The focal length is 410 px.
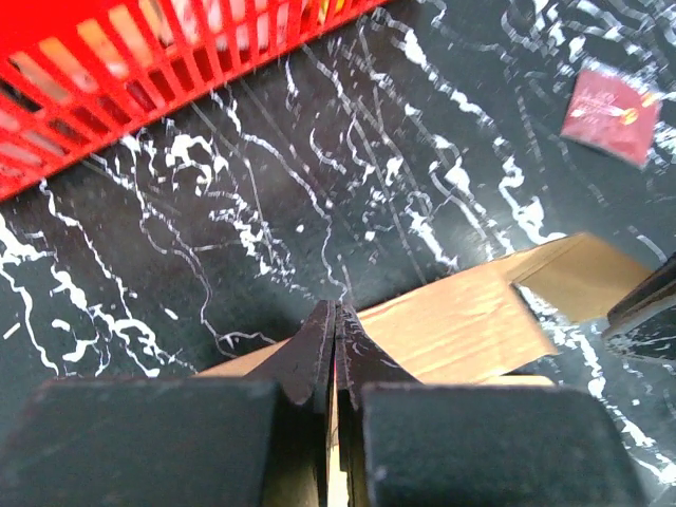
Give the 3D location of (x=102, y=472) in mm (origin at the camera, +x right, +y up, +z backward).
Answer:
(-17, -15, -29)

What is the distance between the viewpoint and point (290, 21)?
267 millimetres

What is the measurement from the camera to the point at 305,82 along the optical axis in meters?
0.306

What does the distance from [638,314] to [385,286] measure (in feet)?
0.474

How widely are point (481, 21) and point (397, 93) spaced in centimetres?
9.8

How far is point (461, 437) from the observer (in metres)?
0.031

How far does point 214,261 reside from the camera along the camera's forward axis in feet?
0.909

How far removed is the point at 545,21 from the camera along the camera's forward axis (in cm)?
33.4

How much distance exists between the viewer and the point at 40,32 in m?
0.174

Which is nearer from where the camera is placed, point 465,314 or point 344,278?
point 465,314

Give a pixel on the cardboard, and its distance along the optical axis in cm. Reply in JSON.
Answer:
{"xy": [465, 322], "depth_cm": 18.7}

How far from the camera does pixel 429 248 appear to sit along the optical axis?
29.1cm

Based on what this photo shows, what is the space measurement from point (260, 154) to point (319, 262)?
0.290 feet

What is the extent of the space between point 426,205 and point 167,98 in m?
0.191

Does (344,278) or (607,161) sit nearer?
(344,278)

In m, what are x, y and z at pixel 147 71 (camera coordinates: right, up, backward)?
(-0.108, 0.105, -0.229)

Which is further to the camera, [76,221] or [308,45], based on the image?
[308,45]

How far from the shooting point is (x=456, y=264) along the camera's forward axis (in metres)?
0.291
